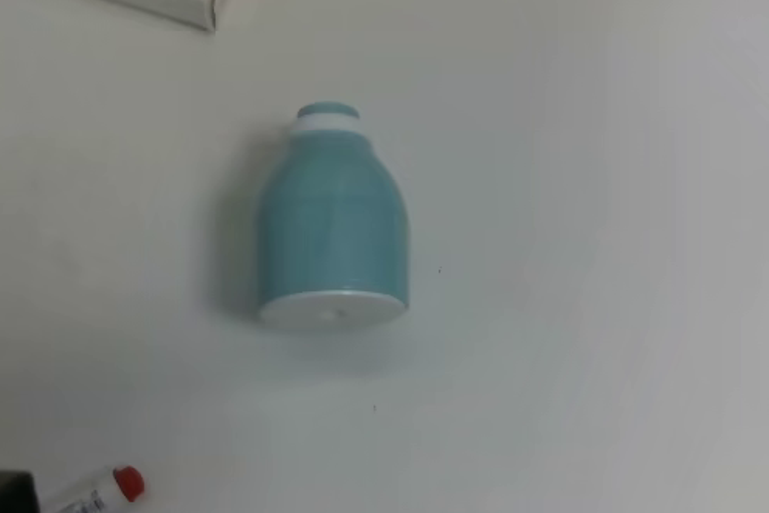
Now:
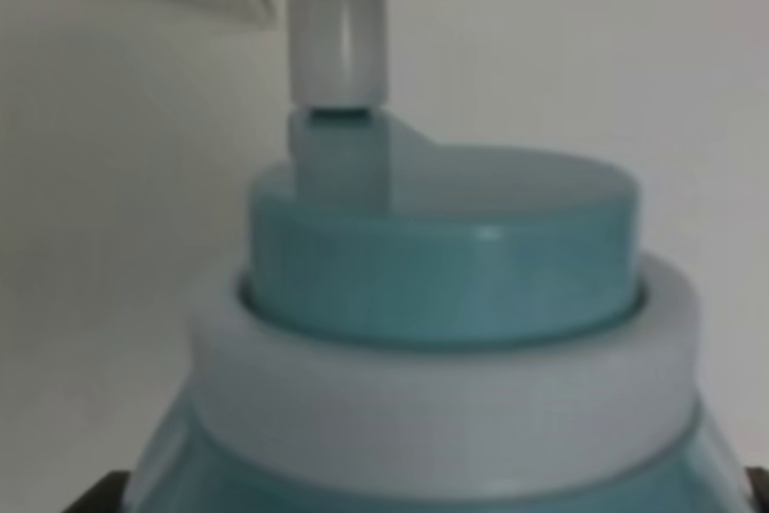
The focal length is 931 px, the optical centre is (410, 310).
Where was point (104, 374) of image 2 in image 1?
[92, 237]
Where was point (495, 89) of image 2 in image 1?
[367, 75]
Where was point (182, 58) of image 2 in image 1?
[167, 44]
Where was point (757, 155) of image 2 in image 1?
[527, 123]
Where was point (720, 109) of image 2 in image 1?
[504, 95]
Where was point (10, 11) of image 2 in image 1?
[55, 10]
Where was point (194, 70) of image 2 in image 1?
[174, 52]
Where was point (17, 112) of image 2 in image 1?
[52, 70]
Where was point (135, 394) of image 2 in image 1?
[112, 251]
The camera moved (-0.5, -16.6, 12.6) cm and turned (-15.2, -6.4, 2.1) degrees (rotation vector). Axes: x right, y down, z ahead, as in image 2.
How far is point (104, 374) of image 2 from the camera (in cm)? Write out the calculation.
Match in image 1: (92, 237)
Lens distortion: small
Corrected for the turn = (92, 237) rotated by (15.2, 6.4, -2.1) degrees = (183, -6)
Parallax in y = -6 - 374 = -380 px
Pixels from centre = -6 - 310 = -316 px
Depth = (focal length * move down - pixels from centre * move ahead) / parallax = (931 * (-16.6) - (-316) * 12.6) / (-380) = (-15454.6 - (-3981.6)) / (-380) = -11473 / (-380) = 30.2 cm
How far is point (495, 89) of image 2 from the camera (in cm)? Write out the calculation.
Match in image 1: (367, 75)
Lens distortion: small
Corrected for the turn = (367, 75) rotated by (15.2, 6.4, -2.1) degrees = (458, -214)
Parallax in y = -214 - 89 = -303 px
Pixels from centre = -214 - 310 = -524 px
Depth = (focal length * move down - pixels from centre * move ahead) / parallax = (931 * (-16.6) - (-524) * 12.6) / (-303) = (-15454.6 - (-6602.4)) / (-303) = -8852.2 / (-303) = 29.2 cm
